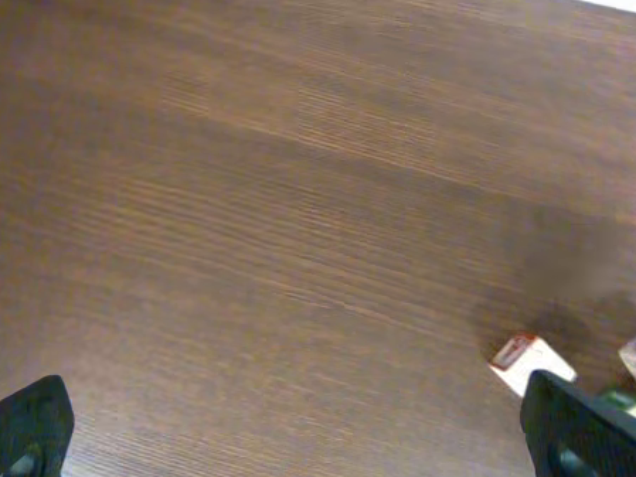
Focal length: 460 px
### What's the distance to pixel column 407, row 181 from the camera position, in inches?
The depth is 12.5 inches.

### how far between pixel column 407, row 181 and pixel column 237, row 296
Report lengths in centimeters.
roughly 13.9 centimeters

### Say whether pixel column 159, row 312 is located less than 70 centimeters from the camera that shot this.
yes

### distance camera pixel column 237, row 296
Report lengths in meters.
Its depth is about 0.309 meters.

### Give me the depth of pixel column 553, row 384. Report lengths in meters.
Close to 0.088 meters.

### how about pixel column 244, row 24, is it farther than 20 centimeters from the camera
yes

